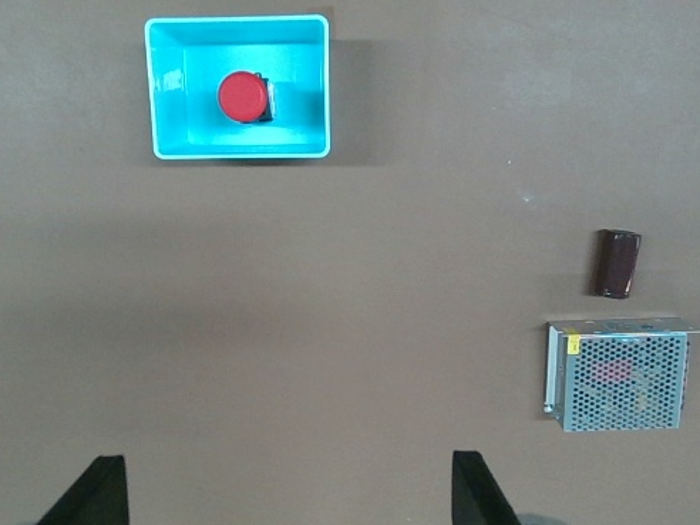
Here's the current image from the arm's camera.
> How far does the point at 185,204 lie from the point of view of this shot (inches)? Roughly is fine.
about 21 inches
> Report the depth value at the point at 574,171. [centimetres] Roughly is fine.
about 52 centimetres
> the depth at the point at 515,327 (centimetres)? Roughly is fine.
about 55 centimetres
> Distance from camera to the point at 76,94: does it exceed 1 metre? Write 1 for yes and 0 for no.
0
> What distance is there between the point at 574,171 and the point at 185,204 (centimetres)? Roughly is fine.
about 37 centimetres
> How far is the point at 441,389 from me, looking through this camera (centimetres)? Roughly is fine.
about 57 centimetres
